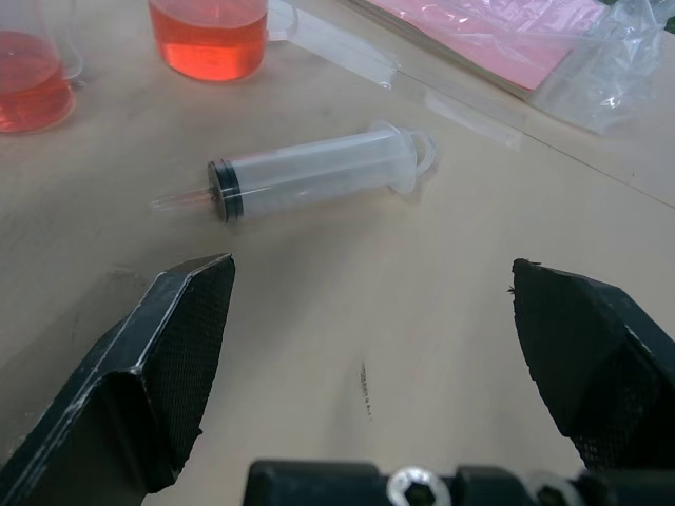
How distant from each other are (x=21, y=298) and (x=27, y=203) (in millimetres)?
56

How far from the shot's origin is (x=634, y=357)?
62 mm

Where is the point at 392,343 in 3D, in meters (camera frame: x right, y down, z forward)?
(0.032, 0.047, 0.216)

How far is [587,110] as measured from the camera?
376 millimetres

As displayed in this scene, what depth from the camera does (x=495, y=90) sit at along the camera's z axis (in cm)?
37.6

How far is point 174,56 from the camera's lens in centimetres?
28.1

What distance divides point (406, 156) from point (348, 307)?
0.125m

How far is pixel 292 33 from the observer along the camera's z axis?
366 millimetres

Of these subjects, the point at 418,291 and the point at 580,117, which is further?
the point at 580,117

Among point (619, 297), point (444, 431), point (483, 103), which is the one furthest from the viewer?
point (483, 103)

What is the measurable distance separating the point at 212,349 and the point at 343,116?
255 mm

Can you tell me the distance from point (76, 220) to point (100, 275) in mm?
37

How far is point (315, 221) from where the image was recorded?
245mm

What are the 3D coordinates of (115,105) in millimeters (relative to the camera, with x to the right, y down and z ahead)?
(-142, -96, 269)

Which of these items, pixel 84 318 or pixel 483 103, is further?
pixel 483 103

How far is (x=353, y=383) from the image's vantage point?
0.664 ft

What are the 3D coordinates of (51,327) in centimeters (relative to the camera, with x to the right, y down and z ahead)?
(-13.1, 3.5, 19.0)

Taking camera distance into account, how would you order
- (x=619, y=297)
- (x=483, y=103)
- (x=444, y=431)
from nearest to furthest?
(x=619, y=297) → (x=444, y=431) → (x=483, y=103)

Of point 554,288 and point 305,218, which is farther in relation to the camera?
point 305,218

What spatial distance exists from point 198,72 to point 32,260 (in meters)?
0.165

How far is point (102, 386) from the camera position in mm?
57

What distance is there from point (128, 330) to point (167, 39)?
274 mm

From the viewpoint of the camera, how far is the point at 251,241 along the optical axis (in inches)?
9.03
